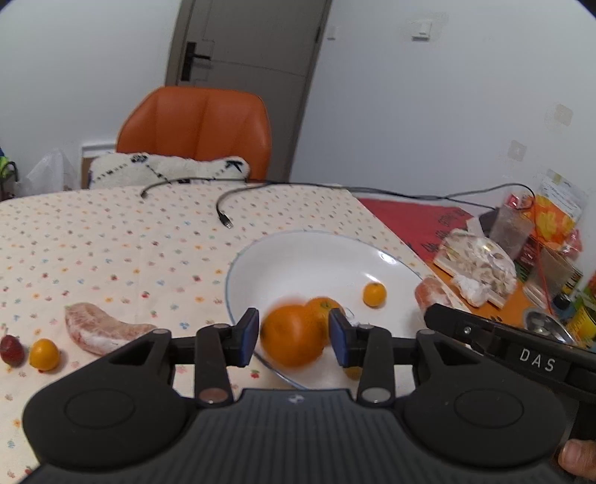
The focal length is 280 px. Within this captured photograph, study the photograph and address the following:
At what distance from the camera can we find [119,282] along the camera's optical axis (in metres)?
0.23

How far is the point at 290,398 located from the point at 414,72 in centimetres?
117.9

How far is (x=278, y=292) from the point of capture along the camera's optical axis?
0.26m

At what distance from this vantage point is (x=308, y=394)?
61mm

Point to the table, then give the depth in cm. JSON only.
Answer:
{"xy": [111, 238], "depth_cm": 28.0}

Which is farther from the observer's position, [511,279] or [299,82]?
[299,82]

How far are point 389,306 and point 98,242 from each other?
33.8 cm

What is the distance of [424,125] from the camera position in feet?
2.88

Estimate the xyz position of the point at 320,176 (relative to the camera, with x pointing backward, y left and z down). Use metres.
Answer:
(-1.521, -0.137, -0.408)

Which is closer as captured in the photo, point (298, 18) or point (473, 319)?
point (473, 319)

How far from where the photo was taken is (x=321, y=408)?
0.185ft

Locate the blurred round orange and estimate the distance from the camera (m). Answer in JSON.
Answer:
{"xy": [291, 334], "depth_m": 0.137}

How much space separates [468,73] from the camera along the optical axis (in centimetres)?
65.5

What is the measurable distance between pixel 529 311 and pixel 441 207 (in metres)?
0.49

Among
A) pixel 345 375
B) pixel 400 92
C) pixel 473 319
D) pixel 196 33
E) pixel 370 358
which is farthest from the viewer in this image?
pixel 196 33

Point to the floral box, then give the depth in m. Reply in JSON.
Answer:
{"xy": [480, 260], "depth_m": 0.343}

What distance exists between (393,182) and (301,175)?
77.7cm

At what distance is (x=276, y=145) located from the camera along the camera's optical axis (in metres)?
1.70

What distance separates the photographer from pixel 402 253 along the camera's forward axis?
39.4 cm

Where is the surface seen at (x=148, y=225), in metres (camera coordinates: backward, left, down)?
(-0.321, 0.190, -0.030)

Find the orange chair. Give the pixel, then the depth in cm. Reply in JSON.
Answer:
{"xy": [197, 126], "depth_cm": 74.6}

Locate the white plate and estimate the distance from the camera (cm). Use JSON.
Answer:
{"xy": [298, 256], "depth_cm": 29.3}
